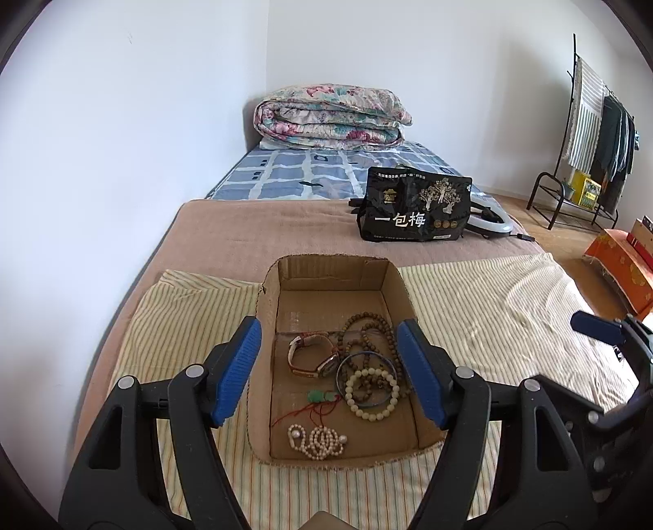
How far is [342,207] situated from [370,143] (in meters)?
0.690

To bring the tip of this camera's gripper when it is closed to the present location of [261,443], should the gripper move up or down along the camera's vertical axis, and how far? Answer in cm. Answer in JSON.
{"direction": "down", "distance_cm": 13.3}

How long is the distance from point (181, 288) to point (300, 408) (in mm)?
260

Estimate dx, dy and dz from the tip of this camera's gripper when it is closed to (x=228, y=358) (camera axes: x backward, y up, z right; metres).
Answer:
(0.047, -0.003, -0.037)

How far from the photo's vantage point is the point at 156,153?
406 mm

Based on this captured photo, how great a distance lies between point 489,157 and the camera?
1.585 meters

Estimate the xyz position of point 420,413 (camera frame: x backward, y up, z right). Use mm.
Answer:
(-214, -163, 98)

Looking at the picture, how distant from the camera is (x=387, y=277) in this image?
13.87 inches

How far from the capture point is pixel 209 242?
1.513 feet

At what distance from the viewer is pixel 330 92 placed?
3.124 ft

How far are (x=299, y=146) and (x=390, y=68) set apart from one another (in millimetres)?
877

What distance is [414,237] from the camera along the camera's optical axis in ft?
1.637

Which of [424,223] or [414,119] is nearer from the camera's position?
[424,223]

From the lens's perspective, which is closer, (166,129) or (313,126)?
(166,129)

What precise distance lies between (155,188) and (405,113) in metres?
1.082

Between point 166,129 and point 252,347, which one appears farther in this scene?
point 166,129

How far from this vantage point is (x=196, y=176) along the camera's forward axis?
0.613 m

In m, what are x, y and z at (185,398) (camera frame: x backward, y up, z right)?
(-0.061, -0.044, -0.045)

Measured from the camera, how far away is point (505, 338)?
306 mm

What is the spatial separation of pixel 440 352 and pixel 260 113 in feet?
3.775

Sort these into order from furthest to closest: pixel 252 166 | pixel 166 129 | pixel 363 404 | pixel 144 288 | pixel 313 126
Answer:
1. pixel 313 126
2. pixel 252 166
3. pixel 166 129
4. pixel 144 288
5. pixel 363 404

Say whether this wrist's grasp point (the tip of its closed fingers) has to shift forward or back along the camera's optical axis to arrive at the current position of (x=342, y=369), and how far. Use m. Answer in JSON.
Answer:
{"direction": "forward", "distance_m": 0.139}

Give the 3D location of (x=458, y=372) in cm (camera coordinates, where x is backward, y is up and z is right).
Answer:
(-7.4, -4.1, 4.6)

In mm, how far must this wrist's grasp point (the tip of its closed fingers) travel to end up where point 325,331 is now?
195

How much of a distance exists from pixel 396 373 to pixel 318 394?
90 mm

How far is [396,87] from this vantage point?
131.2 centimetres

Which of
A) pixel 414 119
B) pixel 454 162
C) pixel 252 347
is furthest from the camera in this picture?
pixel 454 162
